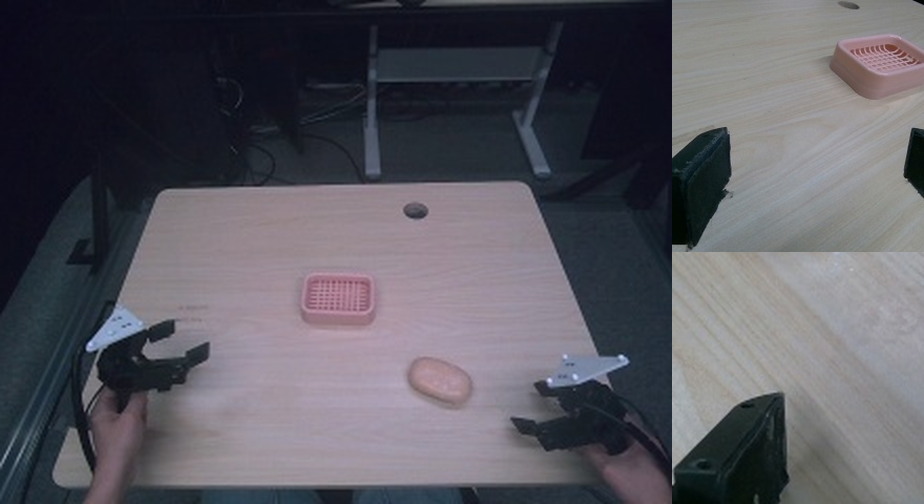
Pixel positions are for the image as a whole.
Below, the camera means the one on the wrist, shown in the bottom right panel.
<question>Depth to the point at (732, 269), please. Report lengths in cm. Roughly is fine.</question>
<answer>The point at (732, 269) sits about 14 cm away.</answer>
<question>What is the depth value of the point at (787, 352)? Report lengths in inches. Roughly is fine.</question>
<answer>That's 5 in.</answer>
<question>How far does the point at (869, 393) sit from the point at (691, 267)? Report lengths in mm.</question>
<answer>That's roughly 73 mm.</answer>
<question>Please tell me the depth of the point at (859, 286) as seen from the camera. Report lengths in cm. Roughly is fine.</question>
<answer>13 cm, roughly.</answer>
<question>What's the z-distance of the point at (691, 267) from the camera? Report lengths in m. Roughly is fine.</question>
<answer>0.14 m or so.</answer>
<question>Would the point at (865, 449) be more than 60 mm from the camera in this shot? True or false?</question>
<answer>True.</answer>
